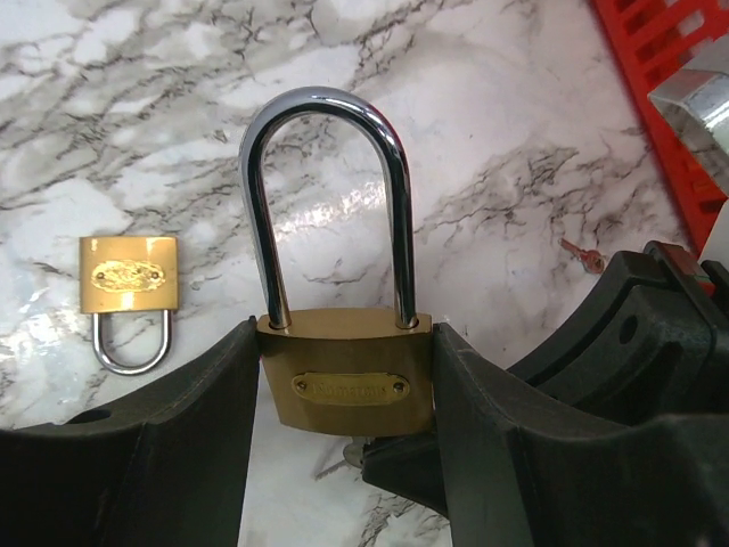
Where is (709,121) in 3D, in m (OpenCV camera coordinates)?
(0.078, -0.036, 0.101)

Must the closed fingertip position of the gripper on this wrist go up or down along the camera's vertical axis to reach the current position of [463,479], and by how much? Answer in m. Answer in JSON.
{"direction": "down", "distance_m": 0.025}

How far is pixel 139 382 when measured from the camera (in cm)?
18.8

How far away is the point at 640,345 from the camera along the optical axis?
104 millimetres

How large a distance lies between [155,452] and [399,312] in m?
0.08

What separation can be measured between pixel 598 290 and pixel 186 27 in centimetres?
20.7

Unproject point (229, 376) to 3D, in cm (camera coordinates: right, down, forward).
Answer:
(-3.3, 2.3, 10.6)

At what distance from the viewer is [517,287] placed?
251 millimetres

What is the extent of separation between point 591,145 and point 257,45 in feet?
0.67

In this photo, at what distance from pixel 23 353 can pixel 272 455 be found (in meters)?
0.11

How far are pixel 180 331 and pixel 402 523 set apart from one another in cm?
14.3

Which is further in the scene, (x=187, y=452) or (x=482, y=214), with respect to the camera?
(x=482, y=214)

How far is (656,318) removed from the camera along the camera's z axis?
0.10 m

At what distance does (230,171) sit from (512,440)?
7.12 inches

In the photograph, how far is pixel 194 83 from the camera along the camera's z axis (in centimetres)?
20.4

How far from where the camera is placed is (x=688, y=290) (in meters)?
0.11

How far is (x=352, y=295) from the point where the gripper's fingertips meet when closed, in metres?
0.07

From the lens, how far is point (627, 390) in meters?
0.11

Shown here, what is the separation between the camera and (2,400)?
0.567 ft

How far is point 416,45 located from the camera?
242mm

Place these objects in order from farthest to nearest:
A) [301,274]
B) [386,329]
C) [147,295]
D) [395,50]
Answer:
[395,50], [301,274], [147,295], [386,329]

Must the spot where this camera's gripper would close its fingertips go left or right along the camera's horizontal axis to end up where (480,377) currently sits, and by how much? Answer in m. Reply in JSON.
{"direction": "right", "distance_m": 0.031}

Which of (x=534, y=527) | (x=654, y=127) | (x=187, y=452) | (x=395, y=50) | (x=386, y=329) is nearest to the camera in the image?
(x=534, y=527)

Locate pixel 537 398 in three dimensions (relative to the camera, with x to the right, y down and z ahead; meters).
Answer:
(0.033, 0.023, 0.085)

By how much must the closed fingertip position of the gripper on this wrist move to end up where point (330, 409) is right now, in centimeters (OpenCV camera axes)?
(-0.6, 2.4, -0.4)

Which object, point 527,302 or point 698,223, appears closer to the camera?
point 527,302

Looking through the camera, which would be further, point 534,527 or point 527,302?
point 527,302
